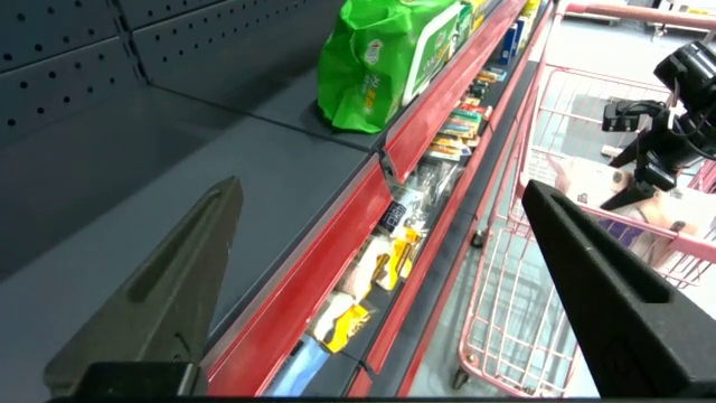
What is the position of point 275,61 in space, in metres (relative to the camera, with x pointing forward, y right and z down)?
(0.484, -0.104, -0.190)

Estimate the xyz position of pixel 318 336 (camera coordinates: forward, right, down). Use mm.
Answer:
(606, -61, 217)

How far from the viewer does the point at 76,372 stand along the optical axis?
2.54 inches

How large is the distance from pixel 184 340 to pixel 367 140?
266 mm

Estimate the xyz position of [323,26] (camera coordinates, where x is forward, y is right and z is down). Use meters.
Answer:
(0.598, -0.051, -0.291)

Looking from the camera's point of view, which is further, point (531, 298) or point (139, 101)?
point (531, 298)

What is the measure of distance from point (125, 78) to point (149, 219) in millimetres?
247

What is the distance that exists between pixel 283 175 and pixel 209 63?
29.1cm

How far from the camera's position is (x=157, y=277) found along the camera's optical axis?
0.087 meters

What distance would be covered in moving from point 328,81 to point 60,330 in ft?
0.859

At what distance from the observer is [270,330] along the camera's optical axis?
0.219 meters

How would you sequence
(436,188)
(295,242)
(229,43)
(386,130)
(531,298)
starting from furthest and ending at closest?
(531,298), (436,188), (229,43), (386,130), (295,242)

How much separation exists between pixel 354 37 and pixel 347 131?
0.287ft

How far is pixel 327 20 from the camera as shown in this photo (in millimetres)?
631

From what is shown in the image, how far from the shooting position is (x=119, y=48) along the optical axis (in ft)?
1.363

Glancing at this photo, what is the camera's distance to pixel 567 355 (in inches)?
42.94

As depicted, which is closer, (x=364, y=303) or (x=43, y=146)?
(x=43, y=146)

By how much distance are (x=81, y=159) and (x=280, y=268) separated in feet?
0.831

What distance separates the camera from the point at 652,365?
72 mm

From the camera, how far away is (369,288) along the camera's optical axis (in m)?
0.700

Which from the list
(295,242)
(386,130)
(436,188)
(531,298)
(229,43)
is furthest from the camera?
(531,298)

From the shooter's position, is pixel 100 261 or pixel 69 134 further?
pixel 69 134

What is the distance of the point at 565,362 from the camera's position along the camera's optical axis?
1.066 metres
